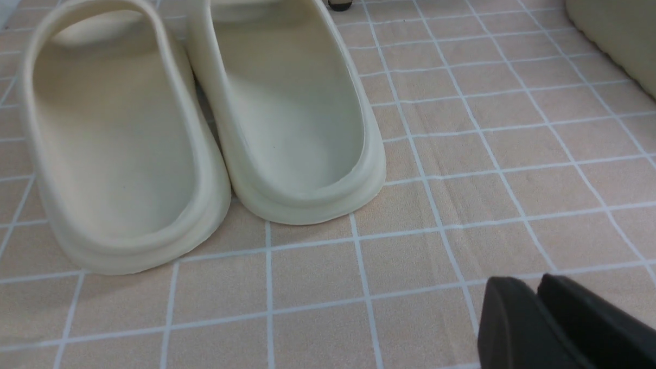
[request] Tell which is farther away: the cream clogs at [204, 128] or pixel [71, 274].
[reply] The cream clogs at [204, 128] is deeper.
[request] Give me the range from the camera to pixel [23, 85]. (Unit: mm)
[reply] Looks like 286 millimetres.
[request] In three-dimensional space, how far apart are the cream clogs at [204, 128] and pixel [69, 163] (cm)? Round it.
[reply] That's roughly 8 centimetres.
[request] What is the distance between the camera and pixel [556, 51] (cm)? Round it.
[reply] The depth is 40 centimetres.
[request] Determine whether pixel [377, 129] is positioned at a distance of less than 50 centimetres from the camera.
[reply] Yes.
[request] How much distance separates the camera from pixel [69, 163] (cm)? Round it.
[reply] It's 29 centimetres away.
